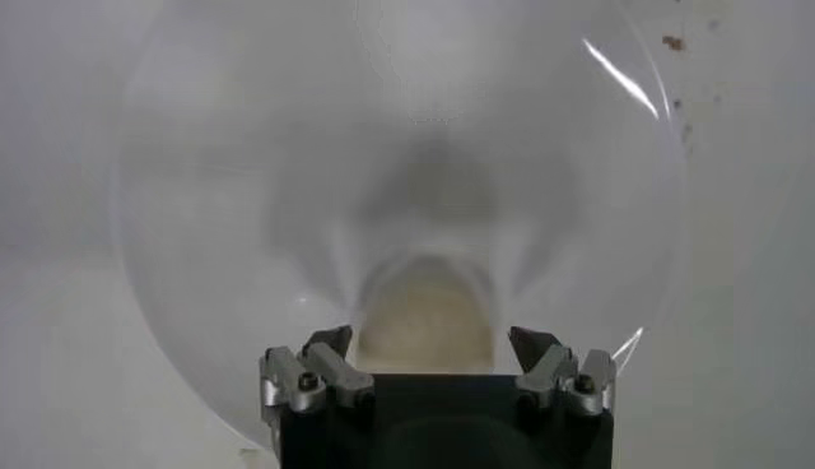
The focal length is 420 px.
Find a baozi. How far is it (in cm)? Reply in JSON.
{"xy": [427, 319], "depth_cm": 25.1}
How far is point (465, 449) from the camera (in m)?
0.123
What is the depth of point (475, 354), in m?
0.255
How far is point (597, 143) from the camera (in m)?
0.252
